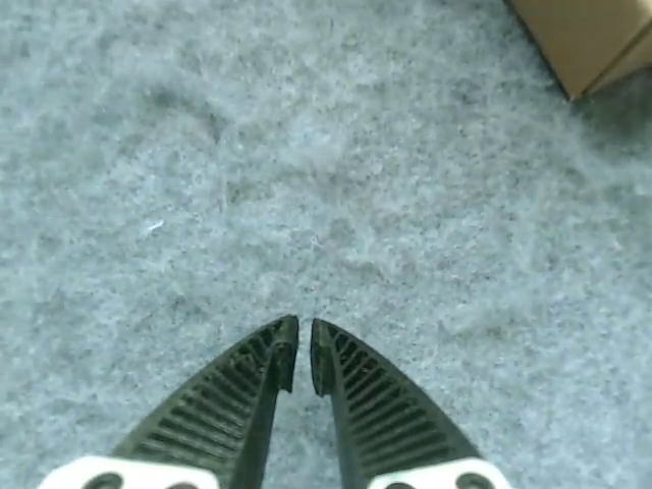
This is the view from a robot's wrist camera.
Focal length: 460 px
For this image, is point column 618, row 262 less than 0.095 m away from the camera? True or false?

False

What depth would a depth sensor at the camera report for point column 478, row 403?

0.131 m

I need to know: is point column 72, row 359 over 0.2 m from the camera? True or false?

False

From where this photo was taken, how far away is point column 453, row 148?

0.142 m

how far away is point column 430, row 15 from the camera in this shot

0.149 m

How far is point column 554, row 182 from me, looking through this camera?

0.139 m

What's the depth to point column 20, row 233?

0.146 m

